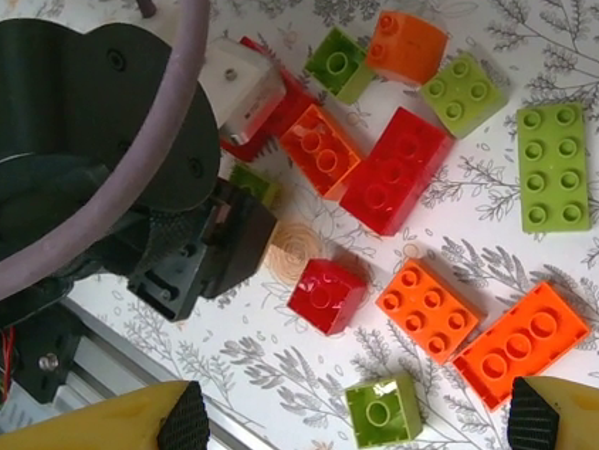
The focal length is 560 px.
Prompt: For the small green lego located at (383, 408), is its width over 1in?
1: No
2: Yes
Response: 2

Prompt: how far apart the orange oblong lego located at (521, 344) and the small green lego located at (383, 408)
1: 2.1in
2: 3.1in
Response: 2

